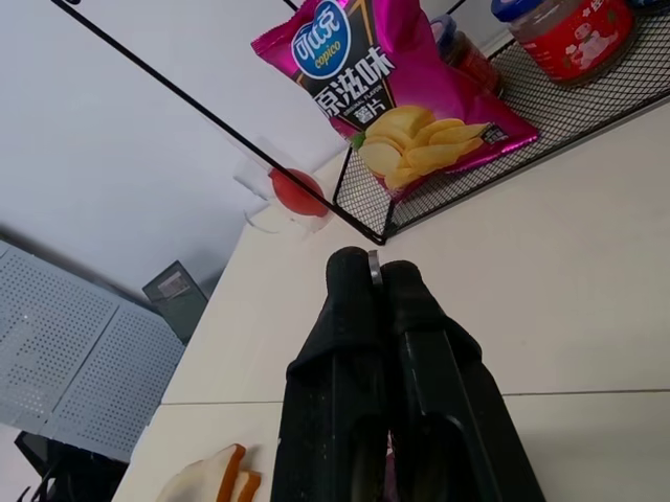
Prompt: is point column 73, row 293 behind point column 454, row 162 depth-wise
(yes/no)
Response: Yes.

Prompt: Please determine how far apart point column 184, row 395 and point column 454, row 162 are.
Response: 50.0 cm.

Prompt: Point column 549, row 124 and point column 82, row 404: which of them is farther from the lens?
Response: Point column 82, row 404.

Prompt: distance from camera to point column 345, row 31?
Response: 27.8 cm.

